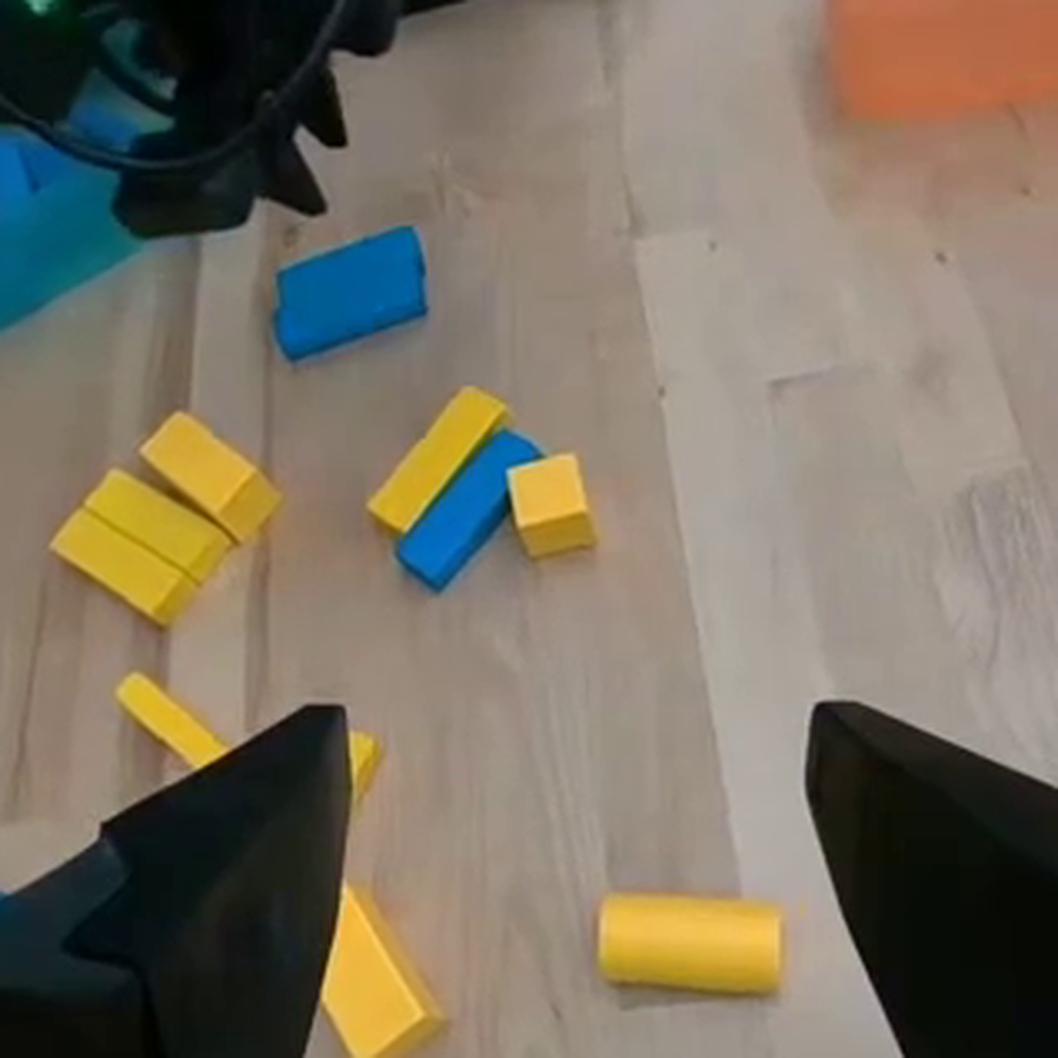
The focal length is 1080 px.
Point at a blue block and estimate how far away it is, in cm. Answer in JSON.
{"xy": [467, 510], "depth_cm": 46.7}
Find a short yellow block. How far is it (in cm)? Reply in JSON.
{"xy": [121, 563], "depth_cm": 50.0}
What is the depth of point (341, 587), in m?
0.481
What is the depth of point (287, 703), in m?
0.463
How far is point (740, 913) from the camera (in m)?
0.361
